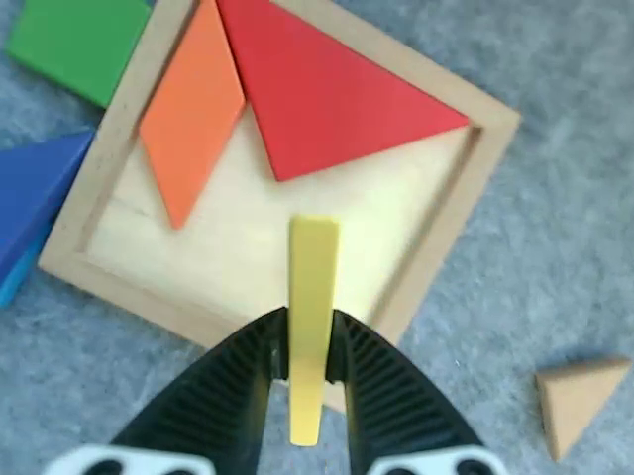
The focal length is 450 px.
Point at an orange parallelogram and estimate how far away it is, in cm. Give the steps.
Location: (192, 125)
Endpoints: (154, 94), (230, 132)
Size in pixels = √((230 − 154)² + (132 − 94)²) = 85 px
Physical size ≈ 2.6 cm
Depth = focal length × physical size ÷ size in pixels = 450 × 2.6 ÷ 85 = 13.8 cm
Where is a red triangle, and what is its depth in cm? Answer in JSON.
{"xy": [327, 99], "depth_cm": 14.7}
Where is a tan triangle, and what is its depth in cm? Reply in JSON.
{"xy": [576, 396], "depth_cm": 16.9}
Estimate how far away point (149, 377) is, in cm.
16.5
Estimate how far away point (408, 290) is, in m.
0.160
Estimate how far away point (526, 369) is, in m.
0.175
